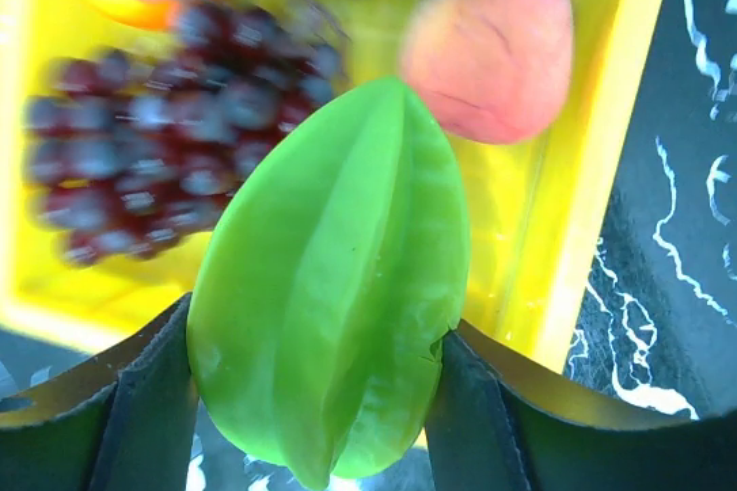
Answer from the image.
At full length, the green ridged fruit measures close to 8.5 cm.
Given the green ridged fruit and the yellow tray, the farther one from the lens is the yellow tray.
From the lens, the pink peach is about 17.5 cm away.
